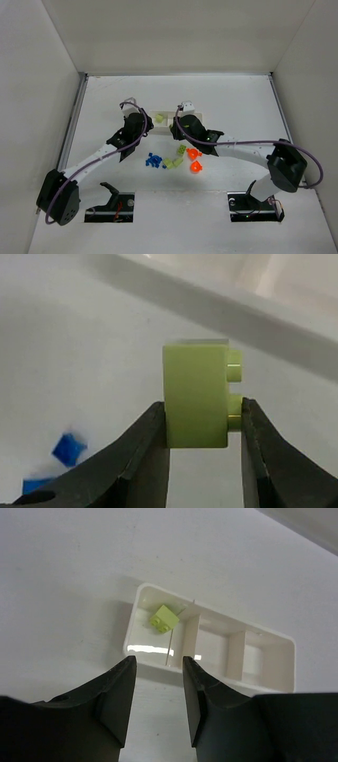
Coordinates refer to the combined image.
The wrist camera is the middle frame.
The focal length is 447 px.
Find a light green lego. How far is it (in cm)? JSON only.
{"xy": [197, 393], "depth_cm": 13.3}
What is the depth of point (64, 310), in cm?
31.6
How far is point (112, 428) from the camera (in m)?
0.29
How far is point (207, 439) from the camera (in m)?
0.13
